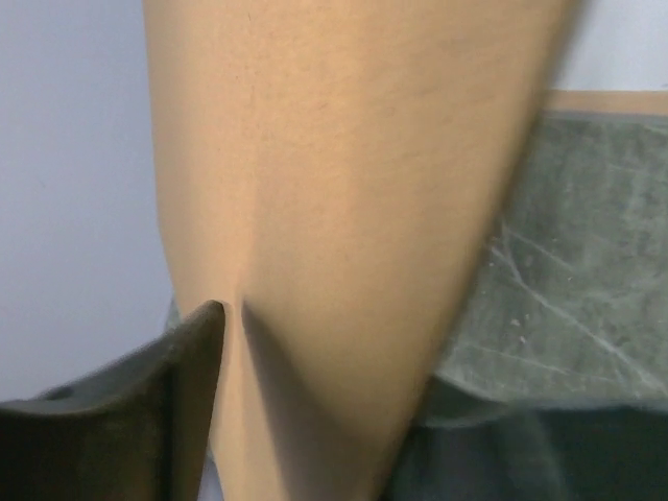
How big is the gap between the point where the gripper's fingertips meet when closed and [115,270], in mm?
558

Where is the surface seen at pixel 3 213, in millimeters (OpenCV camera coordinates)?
(-395, -44, 505)

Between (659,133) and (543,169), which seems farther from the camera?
(543,169)

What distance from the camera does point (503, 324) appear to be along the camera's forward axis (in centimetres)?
35.9

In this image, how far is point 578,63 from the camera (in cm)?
34.8

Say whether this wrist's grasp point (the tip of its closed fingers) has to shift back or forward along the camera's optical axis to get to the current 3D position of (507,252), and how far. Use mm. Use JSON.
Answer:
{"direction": "forward", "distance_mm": 216}

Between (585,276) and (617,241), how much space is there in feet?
0.10

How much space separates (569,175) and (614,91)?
0.204 feet

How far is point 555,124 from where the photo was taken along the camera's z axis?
353 millimetres

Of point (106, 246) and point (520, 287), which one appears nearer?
point (520, 287)

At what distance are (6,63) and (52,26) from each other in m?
0.07

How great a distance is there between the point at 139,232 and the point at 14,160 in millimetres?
182

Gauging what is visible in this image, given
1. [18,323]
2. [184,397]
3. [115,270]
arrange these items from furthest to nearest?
1. [115,270]
2. [18,323]
3. [184,397]

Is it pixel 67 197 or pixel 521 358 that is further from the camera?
pixel 67 197

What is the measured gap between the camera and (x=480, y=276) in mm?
375

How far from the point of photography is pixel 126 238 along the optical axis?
2.035 ft

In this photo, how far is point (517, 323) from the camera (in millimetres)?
352

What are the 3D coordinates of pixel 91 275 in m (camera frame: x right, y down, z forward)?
(-0.338, 0.034, 0.599)

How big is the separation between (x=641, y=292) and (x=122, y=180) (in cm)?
57.9

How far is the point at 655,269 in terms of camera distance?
302 millimetres

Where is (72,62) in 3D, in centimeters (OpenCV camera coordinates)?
(-31.4, -22.6, 51.4)

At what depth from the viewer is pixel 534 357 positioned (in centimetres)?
34.1

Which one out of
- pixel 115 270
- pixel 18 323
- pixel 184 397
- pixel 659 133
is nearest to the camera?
pixel 184 397

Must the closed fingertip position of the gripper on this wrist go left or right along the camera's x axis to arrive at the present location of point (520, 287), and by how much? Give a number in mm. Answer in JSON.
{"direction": "right", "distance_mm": 159}

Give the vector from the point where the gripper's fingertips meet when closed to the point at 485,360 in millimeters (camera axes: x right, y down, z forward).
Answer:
(137, 68, 215)

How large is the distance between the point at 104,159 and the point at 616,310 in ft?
1.89

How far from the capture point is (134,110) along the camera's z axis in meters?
0.58
